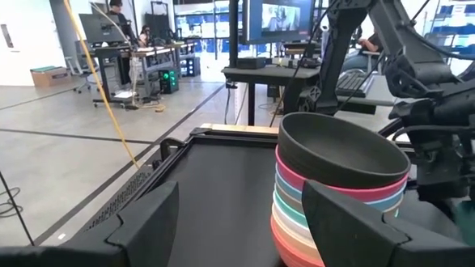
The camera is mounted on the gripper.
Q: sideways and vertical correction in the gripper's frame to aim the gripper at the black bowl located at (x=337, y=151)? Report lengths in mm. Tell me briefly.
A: Move 159 millimeters right and 76 millimeters down.
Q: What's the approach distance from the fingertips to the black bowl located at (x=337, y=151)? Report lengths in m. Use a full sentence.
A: The approach-axis offset between the TCP and the black bowl located at (x=337, y=151) is 0.250 meters.
